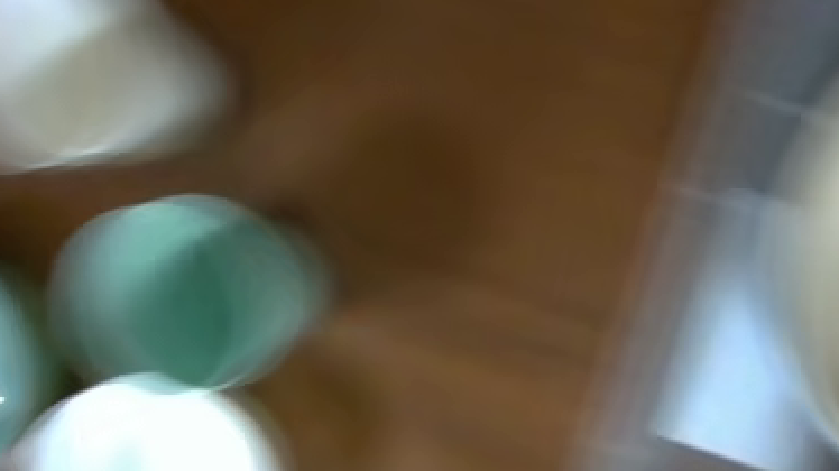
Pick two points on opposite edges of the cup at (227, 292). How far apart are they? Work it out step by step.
Real size ≈ 14.0 cm
Edge pixels: (55, 279), (323, 300)
Size in pixels = √((323 - 55)² + (300 - 279)²) = 269 px
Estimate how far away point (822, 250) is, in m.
0.33
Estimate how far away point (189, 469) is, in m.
0.37
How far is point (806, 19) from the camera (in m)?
0.33
